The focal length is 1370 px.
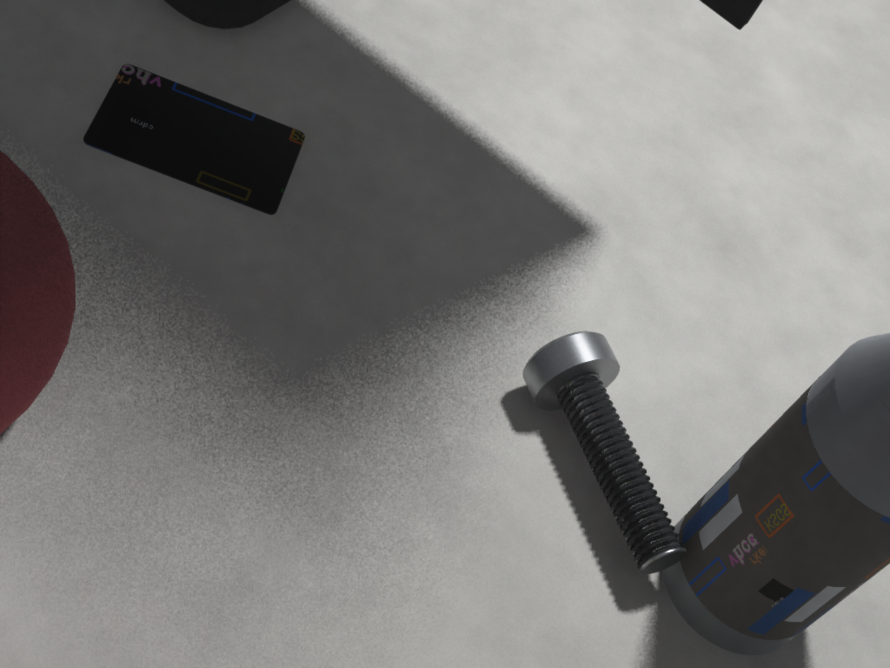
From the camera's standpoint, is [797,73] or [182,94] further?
[797,73]

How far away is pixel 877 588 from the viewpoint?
1.895 feet

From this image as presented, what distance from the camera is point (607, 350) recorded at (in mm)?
556

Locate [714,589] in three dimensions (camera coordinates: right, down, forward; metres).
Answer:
(0.102, 0.096, 0.516)

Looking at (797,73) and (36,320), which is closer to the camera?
(36,320)

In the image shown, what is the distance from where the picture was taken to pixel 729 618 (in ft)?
1.703

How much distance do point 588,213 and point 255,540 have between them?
0.247m

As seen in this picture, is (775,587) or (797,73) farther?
(797,73)

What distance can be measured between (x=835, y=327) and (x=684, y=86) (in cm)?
16.0

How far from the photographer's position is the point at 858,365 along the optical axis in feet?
1.476

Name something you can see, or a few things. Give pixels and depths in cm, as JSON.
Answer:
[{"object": "card", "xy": [195, 138], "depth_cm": 59.6}]

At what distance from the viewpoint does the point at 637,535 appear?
1.720ft

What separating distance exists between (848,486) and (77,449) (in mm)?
268

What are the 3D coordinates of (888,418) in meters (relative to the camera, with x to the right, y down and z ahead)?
(0.141, 0.027, 0.435)

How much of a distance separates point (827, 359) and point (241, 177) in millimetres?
287

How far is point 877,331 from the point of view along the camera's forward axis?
26.47 inches

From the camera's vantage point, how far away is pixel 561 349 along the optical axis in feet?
1.802

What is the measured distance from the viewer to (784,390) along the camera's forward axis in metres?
0.628
